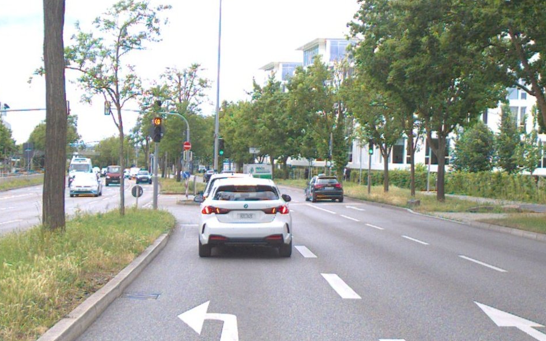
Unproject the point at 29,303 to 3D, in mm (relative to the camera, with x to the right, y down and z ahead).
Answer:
(-2370, 1232, 9058)

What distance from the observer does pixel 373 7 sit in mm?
42148

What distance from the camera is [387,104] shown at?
4941 centimetres

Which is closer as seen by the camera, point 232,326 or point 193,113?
point 232,326

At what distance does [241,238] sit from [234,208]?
1.88ft

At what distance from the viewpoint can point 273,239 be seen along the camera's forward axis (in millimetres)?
17486

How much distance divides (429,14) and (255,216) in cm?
1338

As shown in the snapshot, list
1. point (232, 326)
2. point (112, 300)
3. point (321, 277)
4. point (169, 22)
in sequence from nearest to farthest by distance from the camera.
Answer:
1. point (232, 326)
2. point (112, 300)
3. point (321, 277)
4. point (169, 22)

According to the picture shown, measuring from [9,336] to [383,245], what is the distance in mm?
13673

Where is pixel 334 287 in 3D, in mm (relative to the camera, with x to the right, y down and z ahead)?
(842, 1536, 12866)

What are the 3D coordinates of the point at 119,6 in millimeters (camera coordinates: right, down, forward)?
(-4478, -4557, 27337)

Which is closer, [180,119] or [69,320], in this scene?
[69,320]

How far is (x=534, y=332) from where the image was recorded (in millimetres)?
9281

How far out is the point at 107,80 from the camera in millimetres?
26787

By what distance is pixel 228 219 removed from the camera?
57.2 feet

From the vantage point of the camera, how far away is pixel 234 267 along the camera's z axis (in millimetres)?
15878

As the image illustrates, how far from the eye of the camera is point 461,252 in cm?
1896

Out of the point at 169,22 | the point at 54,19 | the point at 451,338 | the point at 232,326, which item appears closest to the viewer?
the point at 451,338

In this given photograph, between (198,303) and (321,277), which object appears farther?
(321,277)

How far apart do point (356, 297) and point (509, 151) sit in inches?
2442

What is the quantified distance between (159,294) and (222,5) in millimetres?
38733

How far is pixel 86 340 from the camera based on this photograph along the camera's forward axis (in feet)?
28.6

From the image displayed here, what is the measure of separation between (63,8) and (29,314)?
9.35m
